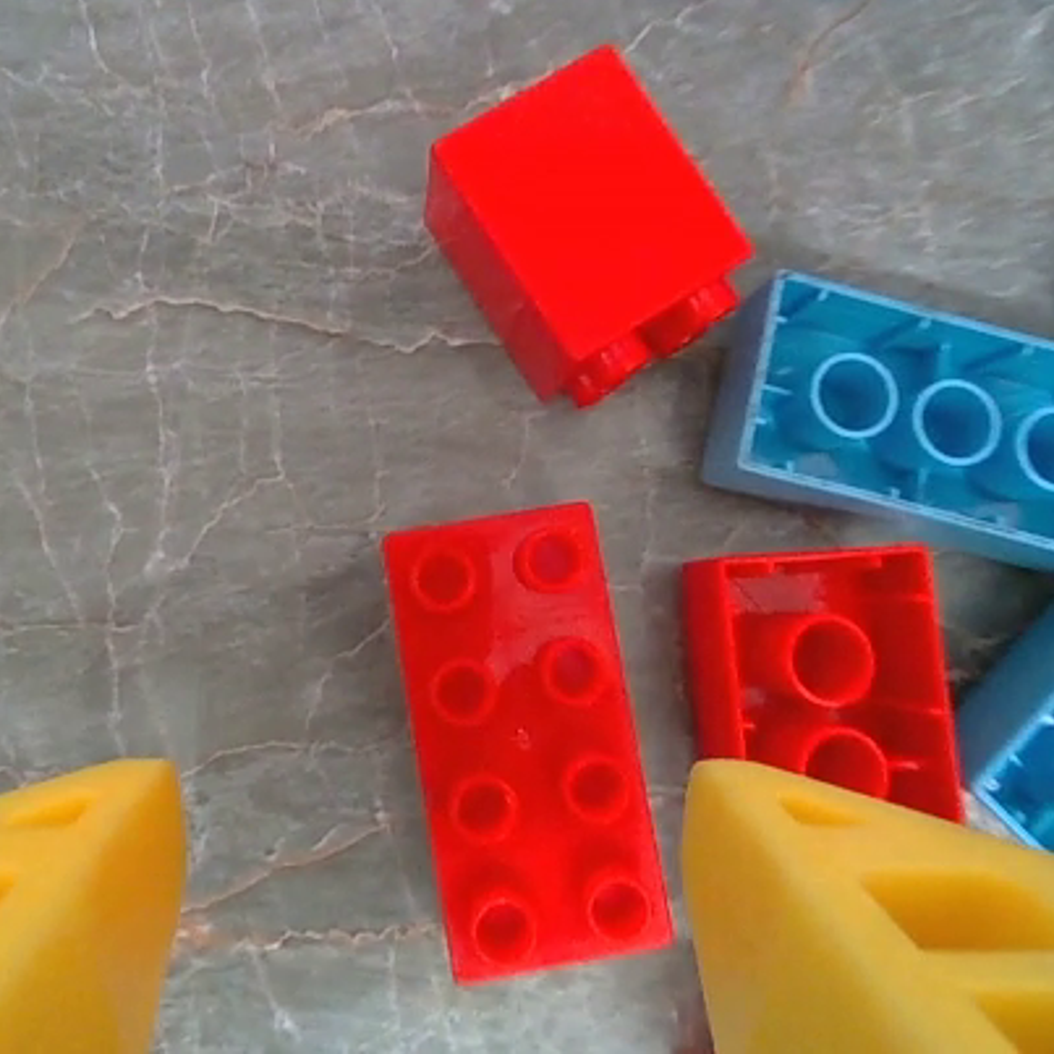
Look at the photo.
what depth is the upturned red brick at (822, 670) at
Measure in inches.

6 inches.

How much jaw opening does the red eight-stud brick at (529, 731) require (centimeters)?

3 centimeters.

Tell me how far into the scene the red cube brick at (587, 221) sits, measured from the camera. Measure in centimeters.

15 centimeters.

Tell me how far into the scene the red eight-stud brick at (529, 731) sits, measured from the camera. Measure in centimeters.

14 centimeters.

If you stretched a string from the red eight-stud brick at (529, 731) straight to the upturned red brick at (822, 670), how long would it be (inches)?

2 inches.

